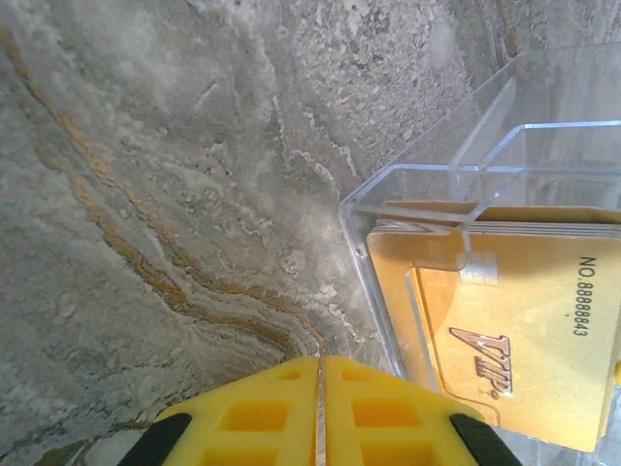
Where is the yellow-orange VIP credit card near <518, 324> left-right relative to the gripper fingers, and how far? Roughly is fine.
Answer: 5 cm to the right.
